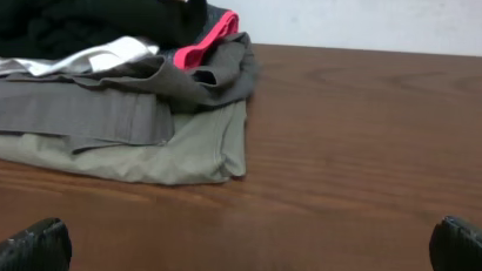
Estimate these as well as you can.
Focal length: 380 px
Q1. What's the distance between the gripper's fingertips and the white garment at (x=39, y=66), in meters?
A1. about 0.337 meters

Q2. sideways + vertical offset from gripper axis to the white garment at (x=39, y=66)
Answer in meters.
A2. left by 0.201 meters, down by 0.054 meters

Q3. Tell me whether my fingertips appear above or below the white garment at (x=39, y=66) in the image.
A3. below

